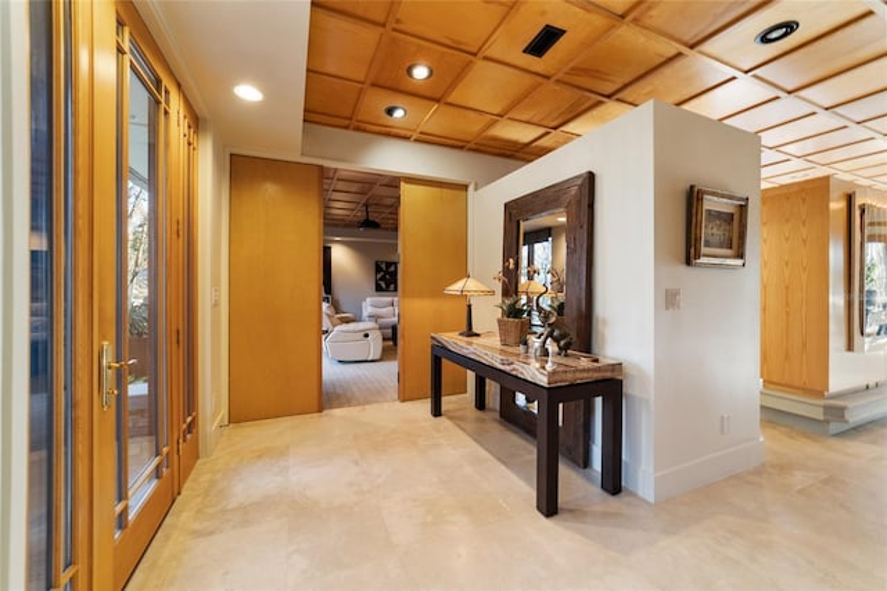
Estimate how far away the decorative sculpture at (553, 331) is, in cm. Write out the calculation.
Opposite edges: (542, 306), (542, 350)
Actual size ≈ 28.8 cm
Size in pixels = 350 − 306 = 44 px
Focal length ≈ 360 px
Depth = focal length × actual size ÷ size in pixels = 360 × 28.8 ÷ 44 = 235.6 cm
